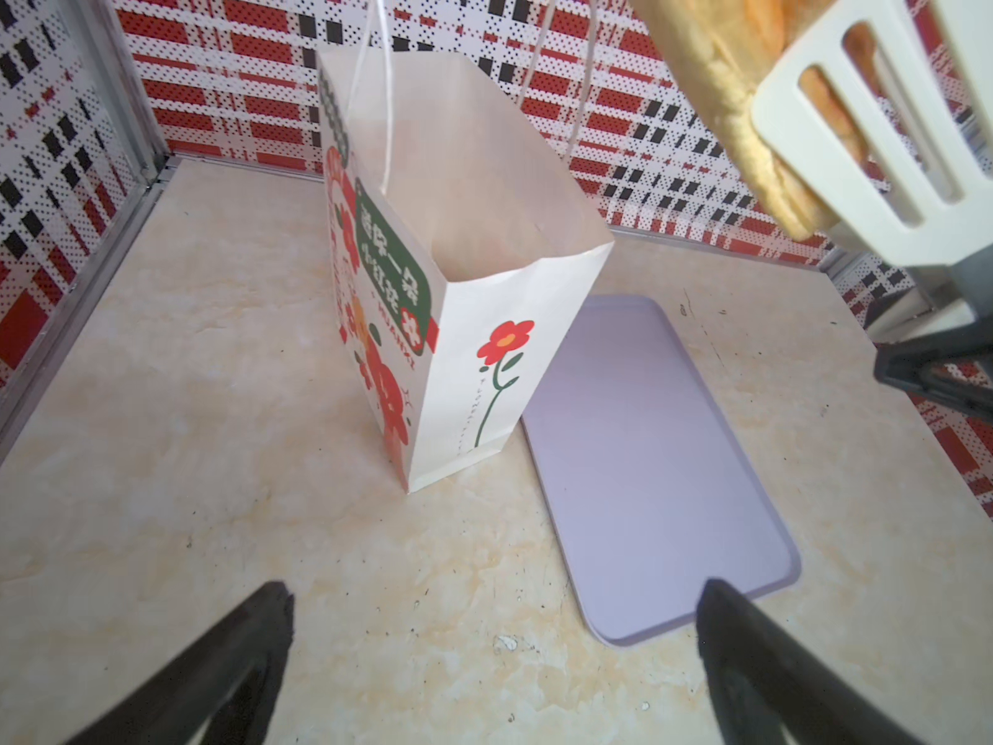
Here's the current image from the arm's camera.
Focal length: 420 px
Per the wrist feed, pointing the jaws at the bag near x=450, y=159 needs a move up.
Relative to the end effector, the lilac tray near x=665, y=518 falls on the right.
Laterally, the bag lies away from the gripper tips by thirty-four millimetres left.
The approach depth from the fingertips to the lilac tray is about two hundred sixty-seven millimetres.
